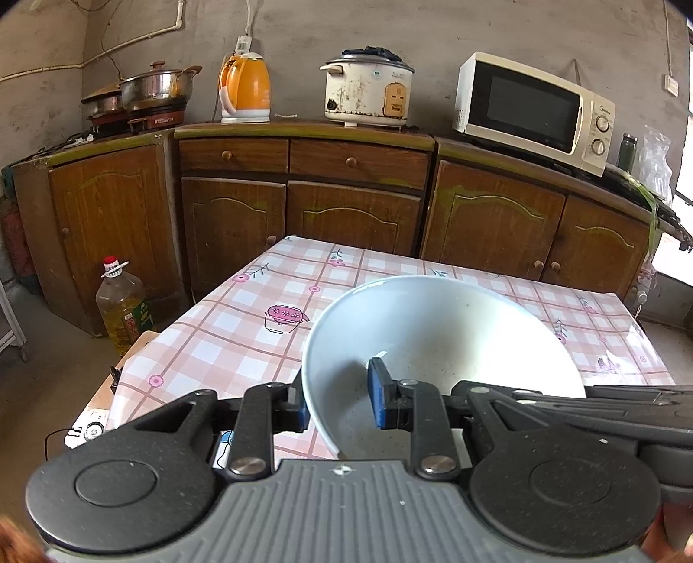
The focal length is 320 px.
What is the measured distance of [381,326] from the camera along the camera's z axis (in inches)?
6.52

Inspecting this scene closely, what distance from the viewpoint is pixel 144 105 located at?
2.579ft

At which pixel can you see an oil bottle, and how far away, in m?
[123,303], 0.777 m

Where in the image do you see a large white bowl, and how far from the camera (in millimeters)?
[441,328], 171 millimeters

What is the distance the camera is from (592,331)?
0.509m

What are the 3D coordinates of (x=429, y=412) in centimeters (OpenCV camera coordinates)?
(2.3, 3.2, 8.2)

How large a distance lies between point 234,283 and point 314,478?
19.74 inches

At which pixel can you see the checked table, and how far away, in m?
[259,312], 0.473 m

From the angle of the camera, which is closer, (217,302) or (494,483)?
(494,483)

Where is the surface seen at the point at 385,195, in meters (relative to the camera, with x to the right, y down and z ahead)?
(0.104, -0.249, 0.786)

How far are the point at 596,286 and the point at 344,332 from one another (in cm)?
97.8

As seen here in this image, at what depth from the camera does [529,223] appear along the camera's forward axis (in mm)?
727

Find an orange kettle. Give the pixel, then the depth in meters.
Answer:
(244,88), 0.782 meters

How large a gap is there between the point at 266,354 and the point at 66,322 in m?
1.142

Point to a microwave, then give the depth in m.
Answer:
[532, 110], 0.635 m

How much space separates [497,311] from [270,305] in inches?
15.24

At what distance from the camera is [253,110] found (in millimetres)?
832

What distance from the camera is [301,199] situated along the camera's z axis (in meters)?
0.828

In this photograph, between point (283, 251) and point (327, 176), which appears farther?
point (327, 176)

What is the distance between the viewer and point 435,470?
0.184ft

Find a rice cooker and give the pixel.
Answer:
(368, 93)

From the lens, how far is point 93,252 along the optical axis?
770 mm

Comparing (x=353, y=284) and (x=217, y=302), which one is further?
(x=353, y=284)
